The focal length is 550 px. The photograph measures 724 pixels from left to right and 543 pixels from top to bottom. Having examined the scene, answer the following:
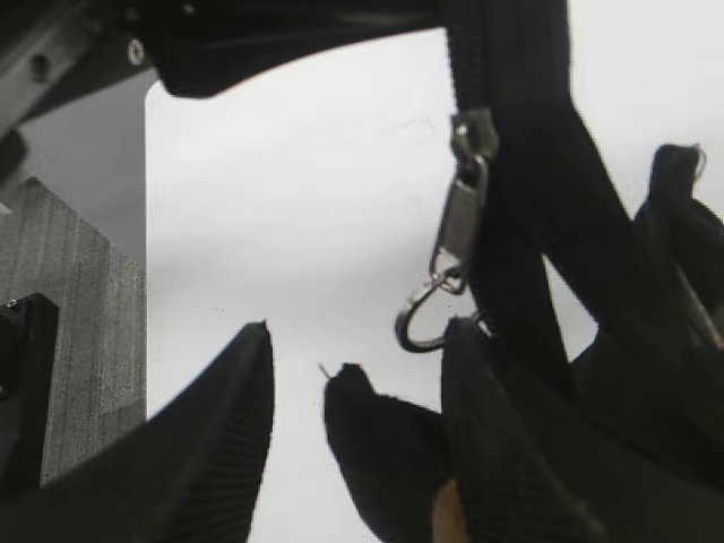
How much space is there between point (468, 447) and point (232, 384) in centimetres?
4.4

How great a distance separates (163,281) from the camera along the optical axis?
409 millimetres

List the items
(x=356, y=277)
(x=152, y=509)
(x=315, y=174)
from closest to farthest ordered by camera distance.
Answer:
1. (x=152, y=509)
2. (x=356, y=277)
3. (x=315, y=174)

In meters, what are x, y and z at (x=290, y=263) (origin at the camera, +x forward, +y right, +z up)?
(0.378, -0.051, -0.008)

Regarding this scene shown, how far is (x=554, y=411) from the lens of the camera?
3.29 inches

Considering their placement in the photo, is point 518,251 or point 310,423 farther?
point 310,423

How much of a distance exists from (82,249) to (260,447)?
1.49 m

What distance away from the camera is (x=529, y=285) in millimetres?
109

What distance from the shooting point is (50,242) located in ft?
4.82

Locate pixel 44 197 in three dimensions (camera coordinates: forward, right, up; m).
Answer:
(1.584, -0.905, 0.152)

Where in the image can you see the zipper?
(458,221)

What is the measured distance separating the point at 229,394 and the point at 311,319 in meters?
0.26

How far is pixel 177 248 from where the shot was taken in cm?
42.2

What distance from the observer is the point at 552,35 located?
8.7cm

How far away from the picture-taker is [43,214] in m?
1.54

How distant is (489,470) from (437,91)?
0.37 metres

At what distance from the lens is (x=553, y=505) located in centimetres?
6.2

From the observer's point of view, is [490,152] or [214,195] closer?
[490,152]
